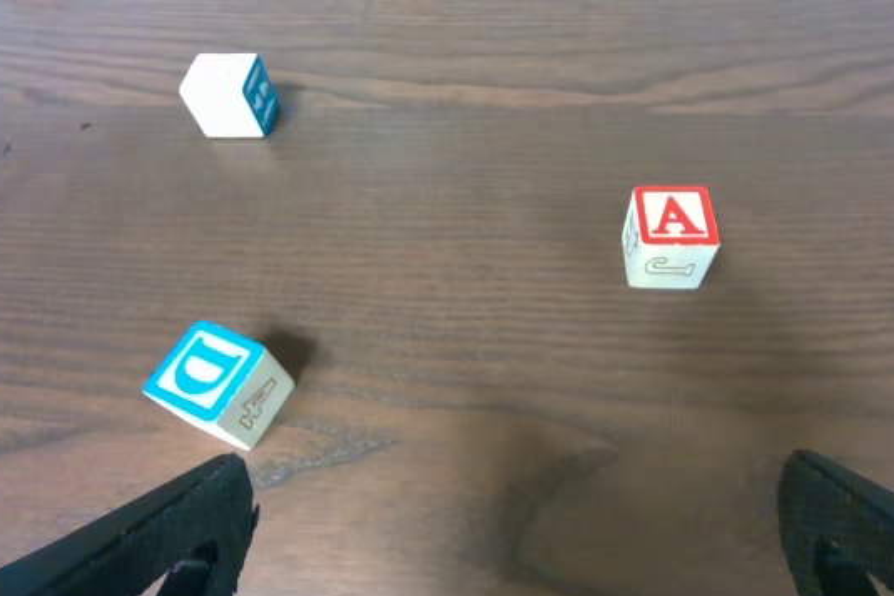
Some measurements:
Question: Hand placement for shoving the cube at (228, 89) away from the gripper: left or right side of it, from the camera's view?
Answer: right

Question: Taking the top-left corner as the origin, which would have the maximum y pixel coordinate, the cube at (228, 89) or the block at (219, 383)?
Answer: the block

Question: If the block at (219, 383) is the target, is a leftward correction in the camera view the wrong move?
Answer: no

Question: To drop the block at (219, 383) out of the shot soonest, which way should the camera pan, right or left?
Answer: right

